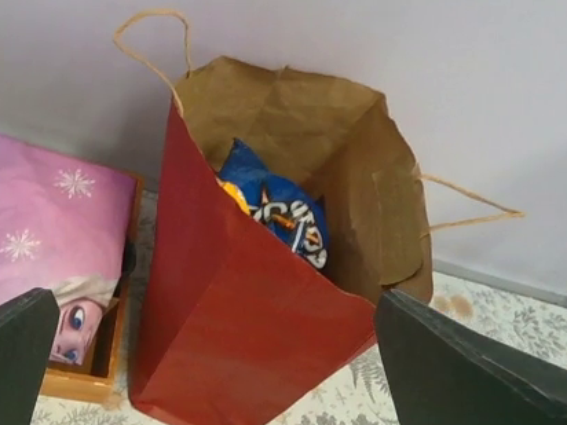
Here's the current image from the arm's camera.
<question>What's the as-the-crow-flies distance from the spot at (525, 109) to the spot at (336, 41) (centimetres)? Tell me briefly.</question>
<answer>About 25.4 centimeters apart.</answer>
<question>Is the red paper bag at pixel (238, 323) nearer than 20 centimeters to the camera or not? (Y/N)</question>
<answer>N.</answer>
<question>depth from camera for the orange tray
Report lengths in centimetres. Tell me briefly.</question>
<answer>The camera is 44.9 centimeters from the orange tray.</answer>
